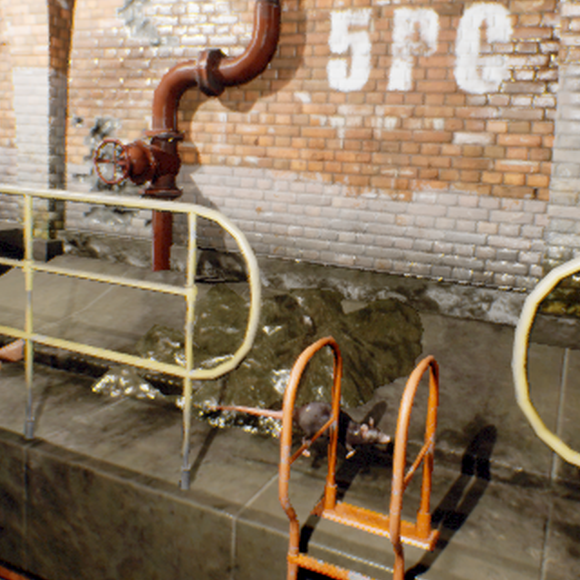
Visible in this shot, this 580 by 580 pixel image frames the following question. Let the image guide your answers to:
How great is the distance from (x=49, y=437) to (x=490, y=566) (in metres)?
2.29

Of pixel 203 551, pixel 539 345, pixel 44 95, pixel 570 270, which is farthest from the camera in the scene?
pixel 44 95

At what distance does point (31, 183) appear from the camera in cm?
590

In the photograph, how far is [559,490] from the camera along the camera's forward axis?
2807mm

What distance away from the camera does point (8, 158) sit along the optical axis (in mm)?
6121

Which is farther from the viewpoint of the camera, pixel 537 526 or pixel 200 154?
pixel 200 154

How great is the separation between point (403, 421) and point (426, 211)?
2.65 metres

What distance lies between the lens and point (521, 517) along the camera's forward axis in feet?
8.72

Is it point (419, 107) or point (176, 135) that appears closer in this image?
point (419, 107)

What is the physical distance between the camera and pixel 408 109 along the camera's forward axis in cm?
422

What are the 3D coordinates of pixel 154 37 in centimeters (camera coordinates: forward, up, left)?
(516, 230, 120)

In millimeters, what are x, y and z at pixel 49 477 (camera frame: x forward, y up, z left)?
(3157, -923, 1189)

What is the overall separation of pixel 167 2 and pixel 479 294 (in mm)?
3683

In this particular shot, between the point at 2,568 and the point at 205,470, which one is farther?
the point at 2,568

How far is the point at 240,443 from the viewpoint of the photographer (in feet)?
10.8

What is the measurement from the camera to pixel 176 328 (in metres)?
4.63

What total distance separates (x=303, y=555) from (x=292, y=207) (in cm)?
298

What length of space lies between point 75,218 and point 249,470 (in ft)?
12.8

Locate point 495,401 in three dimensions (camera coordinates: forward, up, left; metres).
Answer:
(3.48, -0.66, -1.25)

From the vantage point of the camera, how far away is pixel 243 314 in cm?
456

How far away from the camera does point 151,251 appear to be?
5469 millimetres

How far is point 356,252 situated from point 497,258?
1.11 meters

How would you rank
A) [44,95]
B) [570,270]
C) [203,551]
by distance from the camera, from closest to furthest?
1. [570,270]
2. [203,551]
3. [44,95]
